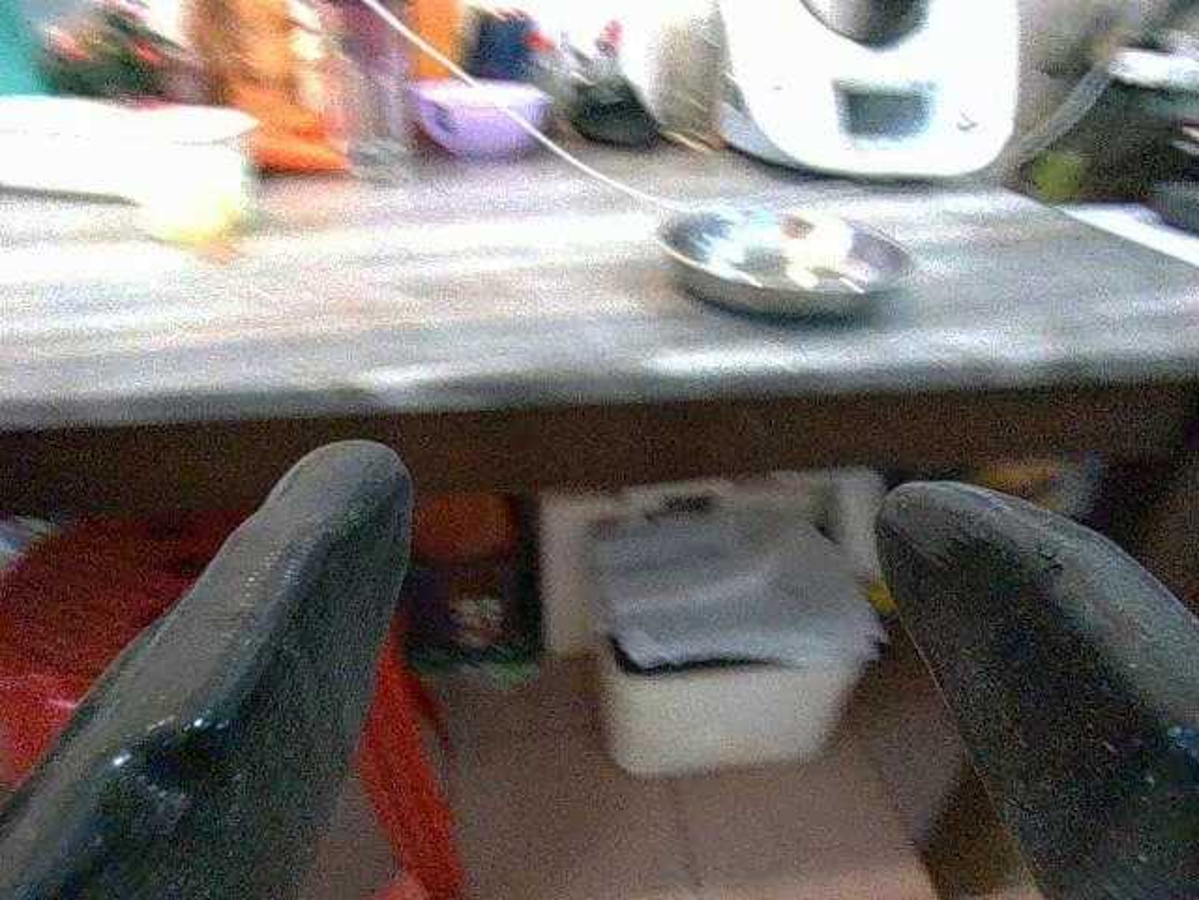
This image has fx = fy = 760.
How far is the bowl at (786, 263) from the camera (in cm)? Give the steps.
True size ≈ 14.8 cm
Opposite edges: (672, 260), (912, 267)
Size in pixels = √((912 − 672)² + (267 − 260)²) = 240 px
Depth = focal length × true size ÷ size in pixels = 760 × 14.8 ÷ 240 = 46.9 cm
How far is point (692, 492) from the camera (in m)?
1.010
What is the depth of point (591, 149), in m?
0.884
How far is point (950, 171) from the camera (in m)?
0.766
